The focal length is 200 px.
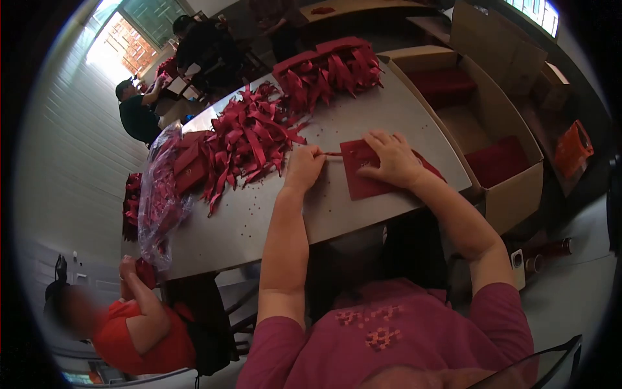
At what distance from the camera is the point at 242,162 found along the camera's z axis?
52.8cm

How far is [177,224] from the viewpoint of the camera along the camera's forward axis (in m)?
0.512

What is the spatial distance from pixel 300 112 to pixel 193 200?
420 mm

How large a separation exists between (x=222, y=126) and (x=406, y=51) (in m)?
0.831

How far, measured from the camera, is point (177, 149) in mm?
607

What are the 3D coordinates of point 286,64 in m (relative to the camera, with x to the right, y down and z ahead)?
(-0.096, -0.415, 0.471)

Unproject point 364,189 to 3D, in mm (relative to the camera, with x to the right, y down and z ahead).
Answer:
(97, -35, 416)

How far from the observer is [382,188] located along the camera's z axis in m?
0.412

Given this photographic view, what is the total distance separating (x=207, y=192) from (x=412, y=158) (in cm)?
54.9

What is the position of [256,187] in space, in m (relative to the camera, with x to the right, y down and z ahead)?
(-0.160, -0.047, 0.495)

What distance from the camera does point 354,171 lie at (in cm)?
41.5

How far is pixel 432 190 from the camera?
0.324 meters

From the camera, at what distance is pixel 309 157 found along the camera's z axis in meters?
0.403

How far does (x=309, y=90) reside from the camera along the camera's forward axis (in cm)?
51.1

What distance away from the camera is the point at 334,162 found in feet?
1.574

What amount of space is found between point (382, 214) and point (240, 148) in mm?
408
